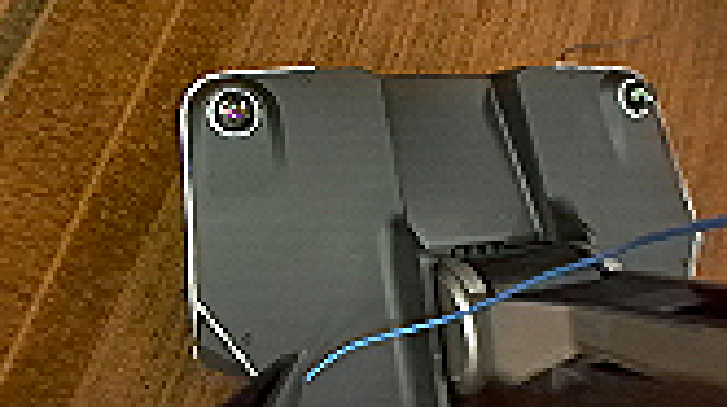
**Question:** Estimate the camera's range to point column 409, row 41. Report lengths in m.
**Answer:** about 0.812 metres

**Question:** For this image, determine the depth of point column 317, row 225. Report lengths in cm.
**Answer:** about 42.6 centimetres

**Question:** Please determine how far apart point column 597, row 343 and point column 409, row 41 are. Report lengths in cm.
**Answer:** about 71.0 centimetres

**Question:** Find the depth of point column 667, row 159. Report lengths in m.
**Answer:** about 0.564 metres

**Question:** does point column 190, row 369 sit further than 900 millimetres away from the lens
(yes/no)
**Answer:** no

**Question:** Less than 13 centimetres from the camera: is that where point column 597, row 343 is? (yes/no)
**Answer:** no

